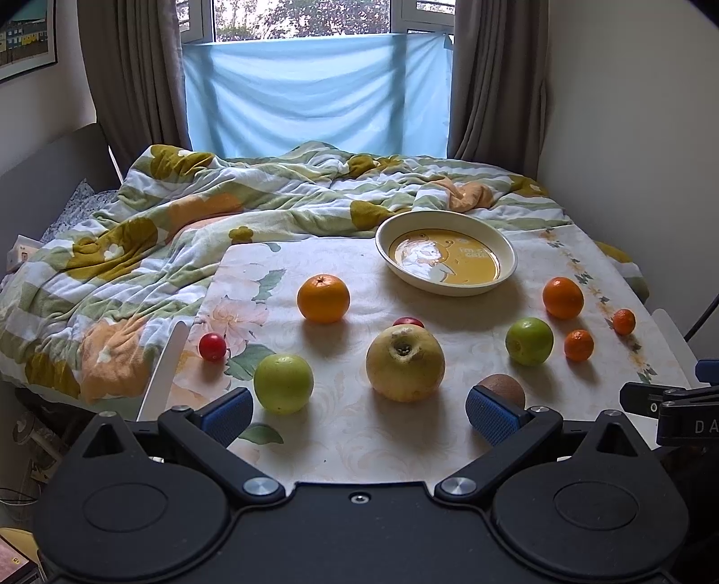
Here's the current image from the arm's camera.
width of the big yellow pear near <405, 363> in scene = 7.0 centimeters
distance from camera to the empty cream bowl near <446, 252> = 47.5 centimeters
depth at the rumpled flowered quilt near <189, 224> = 87.8 centimeters
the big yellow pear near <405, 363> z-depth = 27.3 centimeters
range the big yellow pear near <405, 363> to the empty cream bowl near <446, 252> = 25.7 centimeters
